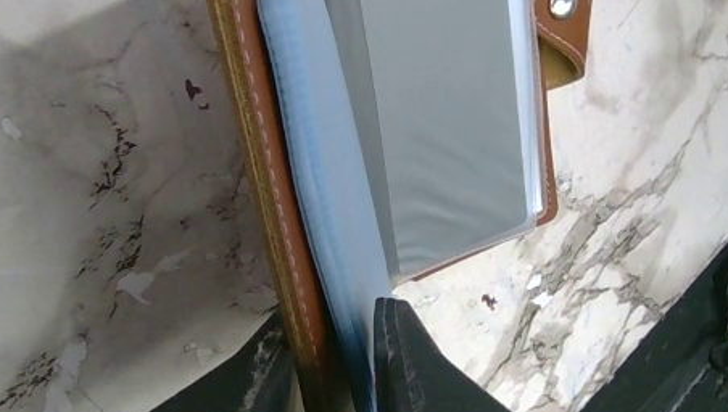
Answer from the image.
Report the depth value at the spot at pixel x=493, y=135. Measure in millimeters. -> 199 millimeters
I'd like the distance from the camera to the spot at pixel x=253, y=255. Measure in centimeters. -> 18.1 centimeters
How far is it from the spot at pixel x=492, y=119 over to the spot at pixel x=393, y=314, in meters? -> 0.086 meters
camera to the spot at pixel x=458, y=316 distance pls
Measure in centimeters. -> 24.0 centimeters
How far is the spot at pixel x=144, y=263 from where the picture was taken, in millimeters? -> 161 millimeters
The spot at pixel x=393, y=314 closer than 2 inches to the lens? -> no
